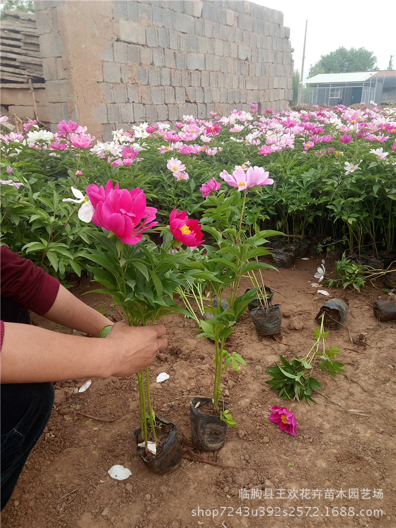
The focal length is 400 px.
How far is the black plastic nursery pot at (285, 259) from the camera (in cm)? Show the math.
Edge pixels: (271, 256), (296, 256)
Real size ≈ 19.7 cm
Size in pixels = 296 − 271 = 25 px
Depth = focal length × real size ÷ size in pixels = 400 × 19.7 ÷ 25 = 315.2 cm
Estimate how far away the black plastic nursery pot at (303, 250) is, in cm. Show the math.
Edge pixels: (306, 238), (299, 259)
Real size ≈ 17.8 cm
Size in pixels = √((306 − 299)² + (259 − 238)²) = 22 px
Depth = focal length × real size ÷ size in pixels = 400 × 17.8 ÷ 22 = 323.6 cm
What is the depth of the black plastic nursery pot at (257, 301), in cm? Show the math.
Edge pixels: (245, 293), (270, 289)
Real size ≈ 16.4 cm
Size in pixels = √((270 − 245)² + (293 − 289)²) = 25 px
Depth = focal length × real size ÷ size in pixels = 400 × 16.4 ÷ 25 = 262.4 cm
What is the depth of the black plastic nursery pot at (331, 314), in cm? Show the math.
Edge pixels: (341, 299), (325, 328)
Real size ≈ 20.3 cm
Size in pixels = √((341 − 325)² + (328 − 299)²) = 33 px
Depth = focal length × real size ÷ size in pixels = 400 × 20.3 ÷ 33 = 246.1 cm
